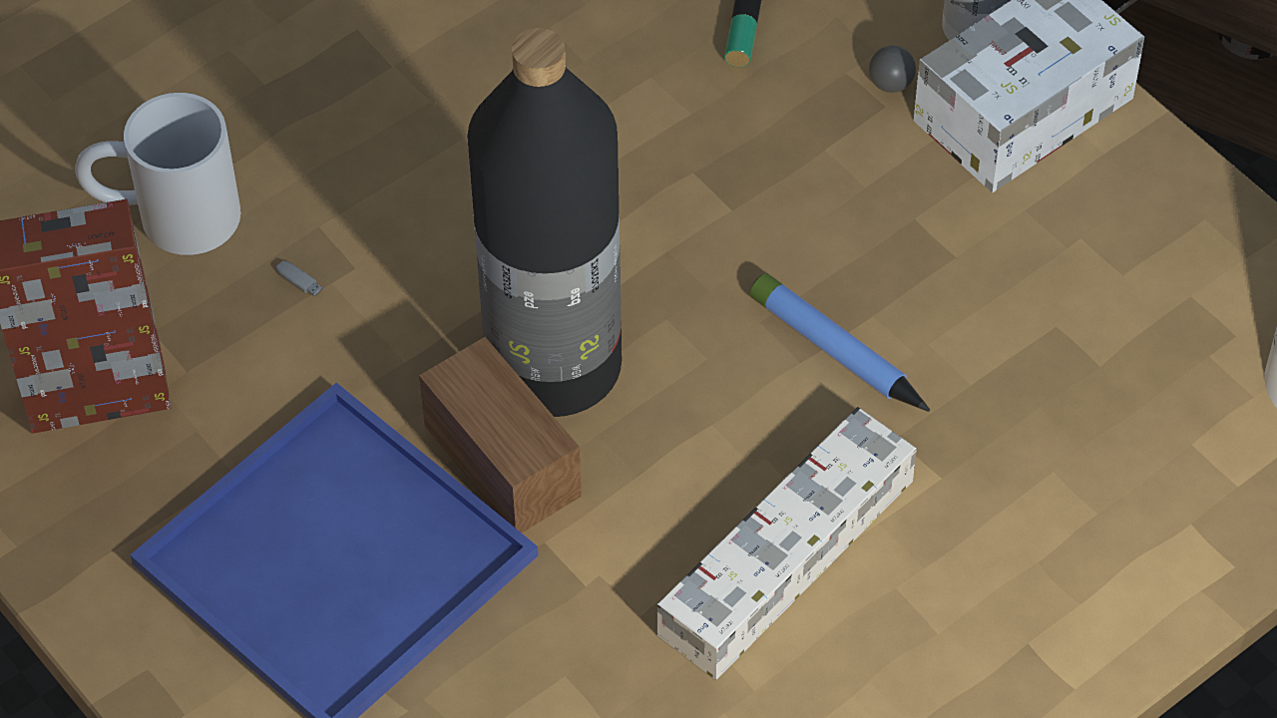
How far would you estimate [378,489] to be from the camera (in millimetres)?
2031

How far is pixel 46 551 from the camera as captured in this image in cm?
201.0

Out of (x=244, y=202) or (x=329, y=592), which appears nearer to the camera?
(x=329, y=592)

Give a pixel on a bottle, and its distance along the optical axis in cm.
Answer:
(549, 226), 190.0 cm

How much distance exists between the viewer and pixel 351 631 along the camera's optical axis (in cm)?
197.3

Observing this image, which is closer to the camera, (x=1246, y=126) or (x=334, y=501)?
(x=334, y=501)

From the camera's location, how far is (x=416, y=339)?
2.100 meters

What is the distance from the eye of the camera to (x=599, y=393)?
2064mm

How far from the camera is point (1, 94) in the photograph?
7.279 feet

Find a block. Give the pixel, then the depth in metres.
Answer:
(501, 435), 1.989 metres

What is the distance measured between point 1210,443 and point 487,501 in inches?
18.04

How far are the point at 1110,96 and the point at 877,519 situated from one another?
363 millimetres

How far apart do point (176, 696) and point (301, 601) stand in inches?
3.80

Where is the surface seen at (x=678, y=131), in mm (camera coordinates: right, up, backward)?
(27, 154, -2197)

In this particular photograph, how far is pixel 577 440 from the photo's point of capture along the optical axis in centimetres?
205.5

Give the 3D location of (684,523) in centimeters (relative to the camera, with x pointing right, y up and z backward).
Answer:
(2.9, -10.2, -201.9)

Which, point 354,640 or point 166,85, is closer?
point 354,640

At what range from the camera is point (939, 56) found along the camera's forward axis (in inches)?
84.50

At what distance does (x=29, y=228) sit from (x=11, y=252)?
0.065ft
